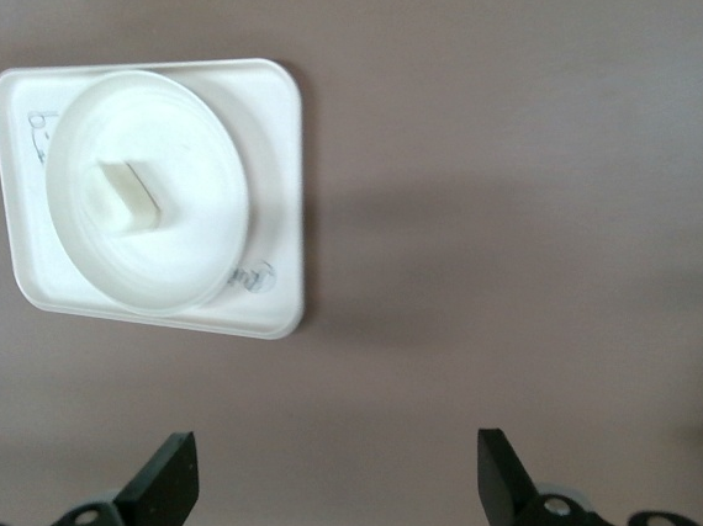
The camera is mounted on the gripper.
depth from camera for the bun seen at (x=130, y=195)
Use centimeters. 41 centimeters from the camera.
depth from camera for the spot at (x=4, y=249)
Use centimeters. 48 centimeters from the camera.
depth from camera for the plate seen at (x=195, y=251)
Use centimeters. 41 centimeters from the camera.
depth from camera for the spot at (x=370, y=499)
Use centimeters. 41 centimeters from the camera.
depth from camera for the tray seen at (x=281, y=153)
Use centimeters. 37 centimeters from the camera.
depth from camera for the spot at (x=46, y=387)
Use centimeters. 50 centimeters from the camera.
